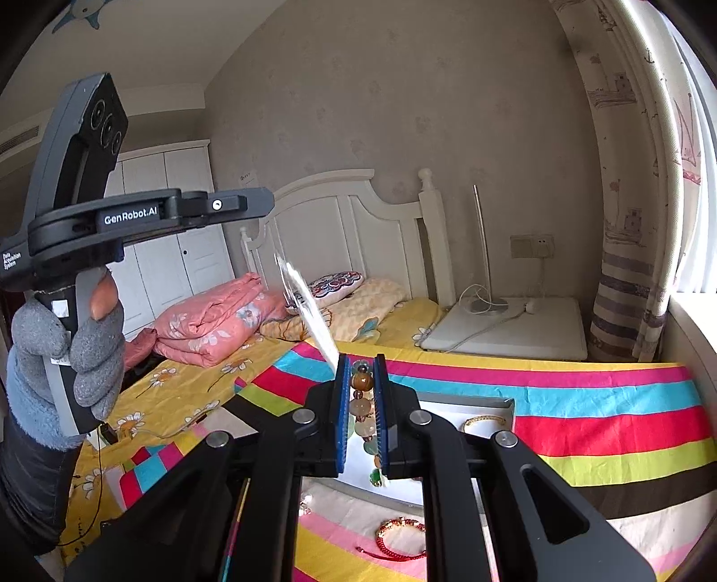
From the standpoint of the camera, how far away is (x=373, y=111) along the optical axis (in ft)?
3.508

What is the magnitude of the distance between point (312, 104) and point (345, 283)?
1.024 metres

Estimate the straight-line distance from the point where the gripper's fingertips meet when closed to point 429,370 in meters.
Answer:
0.368

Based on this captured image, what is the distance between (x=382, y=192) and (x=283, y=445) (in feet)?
4.135

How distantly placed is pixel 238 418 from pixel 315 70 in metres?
1.647

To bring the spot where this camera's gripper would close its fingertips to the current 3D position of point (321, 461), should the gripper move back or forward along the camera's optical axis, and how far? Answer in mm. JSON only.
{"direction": "back", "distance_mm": 64}

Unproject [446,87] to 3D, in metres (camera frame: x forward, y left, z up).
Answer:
(0.842, -0.345, 0.842)

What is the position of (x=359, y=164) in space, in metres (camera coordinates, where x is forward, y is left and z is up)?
(1.222, 0.004, 0.631)

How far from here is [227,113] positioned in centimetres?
172.0

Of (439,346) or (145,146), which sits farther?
(145,146)

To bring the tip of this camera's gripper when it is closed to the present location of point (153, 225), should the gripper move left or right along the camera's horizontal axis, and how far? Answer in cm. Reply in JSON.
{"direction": "left", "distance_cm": 9.4}

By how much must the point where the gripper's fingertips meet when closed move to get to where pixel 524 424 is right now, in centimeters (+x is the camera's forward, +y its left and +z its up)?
(15.2, -21.0, -12.8)

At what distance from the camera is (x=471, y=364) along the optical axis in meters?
0.445

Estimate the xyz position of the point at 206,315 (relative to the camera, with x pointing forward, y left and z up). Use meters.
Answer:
(1.089, 0.680, -0.086)

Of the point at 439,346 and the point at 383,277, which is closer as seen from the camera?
the point at 439,346

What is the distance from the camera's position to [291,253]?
1679mm

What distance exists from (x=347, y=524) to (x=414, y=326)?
2.705ft

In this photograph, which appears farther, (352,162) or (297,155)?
(297,155)

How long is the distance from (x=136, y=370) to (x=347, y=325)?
3.633ft

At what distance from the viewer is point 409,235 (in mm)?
1161

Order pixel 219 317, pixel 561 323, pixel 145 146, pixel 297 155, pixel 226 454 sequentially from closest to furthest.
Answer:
pixel 226 454 → pixel 561 323 → pixel 219 317 → pixel 297 155 → pixel 145 146

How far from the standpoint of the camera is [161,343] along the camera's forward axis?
1.205m

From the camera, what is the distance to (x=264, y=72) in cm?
135.2

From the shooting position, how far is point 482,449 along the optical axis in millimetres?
67

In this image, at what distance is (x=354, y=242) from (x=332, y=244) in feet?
0.477

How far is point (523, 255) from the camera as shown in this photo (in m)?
0.927

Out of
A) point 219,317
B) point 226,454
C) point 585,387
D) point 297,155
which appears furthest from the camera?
point 297,155
